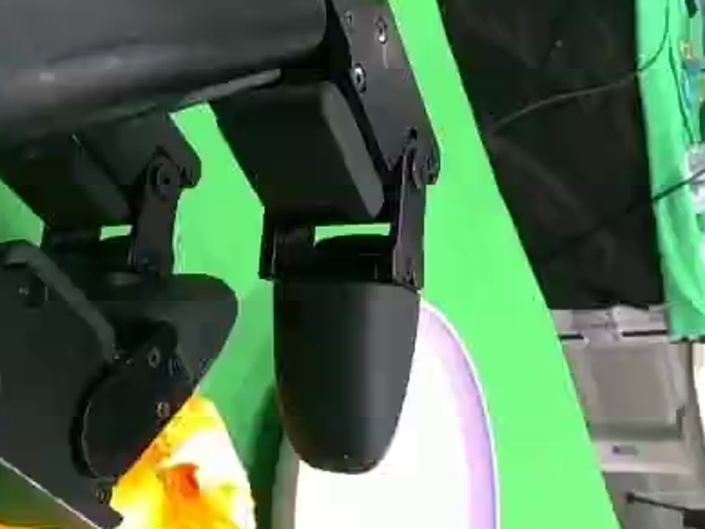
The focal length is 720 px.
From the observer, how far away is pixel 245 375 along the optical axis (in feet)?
0.891

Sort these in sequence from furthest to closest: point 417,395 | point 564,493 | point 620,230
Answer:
point 620,230, point 564,493, point 417,395

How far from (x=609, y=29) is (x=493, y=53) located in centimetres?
14.5

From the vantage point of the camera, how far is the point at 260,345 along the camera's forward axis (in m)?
0.281

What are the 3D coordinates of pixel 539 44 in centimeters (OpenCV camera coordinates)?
(23.6, -28.0, 90.0)

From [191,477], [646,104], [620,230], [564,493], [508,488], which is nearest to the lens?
[191,477]

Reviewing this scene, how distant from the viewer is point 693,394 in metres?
1.224

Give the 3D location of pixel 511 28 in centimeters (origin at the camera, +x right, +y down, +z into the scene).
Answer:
(20.2, -30.1, 90.0)

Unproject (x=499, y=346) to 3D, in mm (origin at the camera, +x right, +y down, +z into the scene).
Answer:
(103, 58, 508)

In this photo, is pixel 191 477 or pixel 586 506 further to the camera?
pixel 586 506

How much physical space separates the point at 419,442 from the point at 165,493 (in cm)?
21.0

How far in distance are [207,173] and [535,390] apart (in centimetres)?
38.8

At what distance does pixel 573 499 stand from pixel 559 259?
54.0cm

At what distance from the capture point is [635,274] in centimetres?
106.6

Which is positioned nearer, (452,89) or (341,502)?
(341,502)

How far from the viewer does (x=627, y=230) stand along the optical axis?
1029mm

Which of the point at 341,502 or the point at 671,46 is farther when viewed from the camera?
the point at 671,46

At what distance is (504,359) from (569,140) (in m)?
0.547

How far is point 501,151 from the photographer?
3.345ft

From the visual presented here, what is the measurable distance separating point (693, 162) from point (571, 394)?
1.572 feet

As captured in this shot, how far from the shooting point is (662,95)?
90.0 centimetres

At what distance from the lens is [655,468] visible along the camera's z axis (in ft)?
4.490

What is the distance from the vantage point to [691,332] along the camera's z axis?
1078 mm
